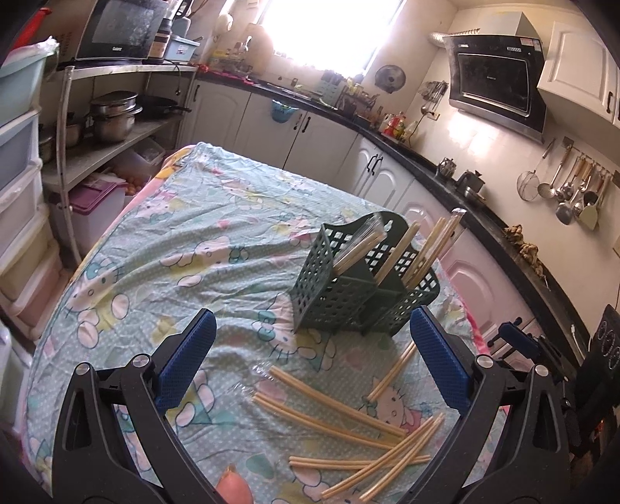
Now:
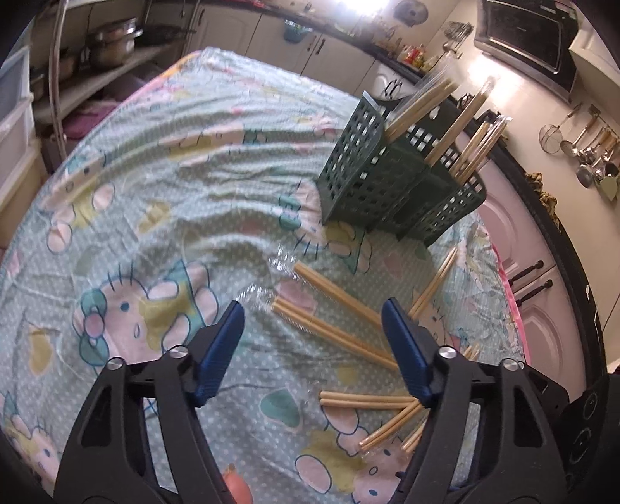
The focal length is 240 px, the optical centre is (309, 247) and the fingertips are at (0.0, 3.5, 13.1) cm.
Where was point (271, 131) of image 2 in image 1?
[253, 246]
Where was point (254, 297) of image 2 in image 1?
[240, 392]
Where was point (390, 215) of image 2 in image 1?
[352, 319]
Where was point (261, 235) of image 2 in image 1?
[244, 346]
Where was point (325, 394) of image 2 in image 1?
[293, 458]
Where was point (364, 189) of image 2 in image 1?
[324, 307]
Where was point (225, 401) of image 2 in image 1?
[220, 459]
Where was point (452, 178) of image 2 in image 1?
[404, 284]
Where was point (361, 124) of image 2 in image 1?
[319, 256]
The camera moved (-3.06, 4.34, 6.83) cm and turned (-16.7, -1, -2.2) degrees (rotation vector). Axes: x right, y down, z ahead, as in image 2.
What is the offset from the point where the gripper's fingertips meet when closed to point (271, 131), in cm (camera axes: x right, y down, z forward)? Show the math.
In image 1: (253, 246)
Lens distortion: too large to triangulate
Depth ≈ 29.2 cm
Right of the camera ≈ -5.0 cm
Down from the camera ≈ -15.5 cm
From the fingertips = (right, down, depth) - fingertips = (-5.0, -15.5, 29.2) - (0.0, 3.5, 13.1) = (-5.0, -19.0, 16.1) cm
Between the fingers? no
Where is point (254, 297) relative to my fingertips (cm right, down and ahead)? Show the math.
In image 1: (240, 392)
Lens distortion: too large to triangulate
Depth ≈ 17.0 cm
Right of the camera ≈ -4.0 cm
Down from the camera ≈ 3.7 cm
From the fingertips = (right, down, depth) - fingertips = (-4.0, 3.7, 17.0) - (0.0, 3.5, 13.1) = (-4.0, 0.2, 3.9) cm
Between the fingers? no
